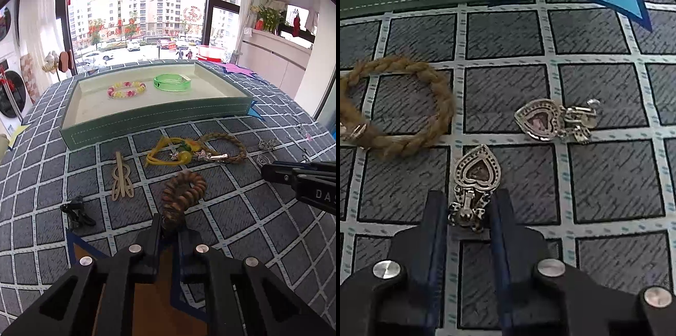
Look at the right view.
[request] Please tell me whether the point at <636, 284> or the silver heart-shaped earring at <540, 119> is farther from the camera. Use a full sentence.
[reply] Of the point at <636, 284> and the silver heart-shaped earring at <540, 119>, the more remote from the camera is the silver heart-shaped earring at <540, 119>.
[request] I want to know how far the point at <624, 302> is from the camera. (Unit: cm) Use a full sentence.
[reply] Along the camera's viewing axis, the point at <624, 302> is 7.5 centimetres out.
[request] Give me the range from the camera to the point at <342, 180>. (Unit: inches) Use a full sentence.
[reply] The distance from the camera to the point at <342, 180> is 5.5 inches.
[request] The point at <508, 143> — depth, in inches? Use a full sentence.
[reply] The point at <508, 143> appears at a camera distance of 5.7 inches.
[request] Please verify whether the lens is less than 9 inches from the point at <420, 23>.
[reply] yep
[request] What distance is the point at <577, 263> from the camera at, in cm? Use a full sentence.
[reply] The point at <577, 263> lies at roughly 12.6 centimetres from the camera.
